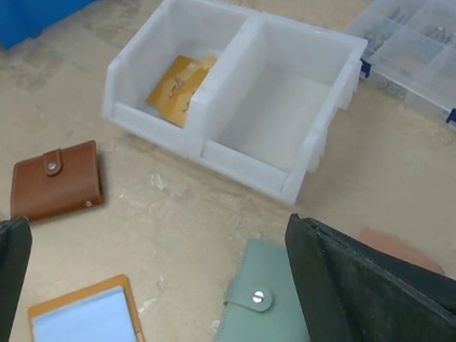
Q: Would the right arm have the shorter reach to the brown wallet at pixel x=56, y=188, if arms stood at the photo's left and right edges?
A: no
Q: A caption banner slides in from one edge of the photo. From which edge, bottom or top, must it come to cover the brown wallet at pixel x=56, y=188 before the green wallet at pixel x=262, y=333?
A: top
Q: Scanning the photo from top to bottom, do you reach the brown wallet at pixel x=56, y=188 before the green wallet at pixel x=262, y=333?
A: yes
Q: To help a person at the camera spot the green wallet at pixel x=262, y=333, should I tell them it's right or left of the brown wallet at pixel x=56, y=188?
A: right
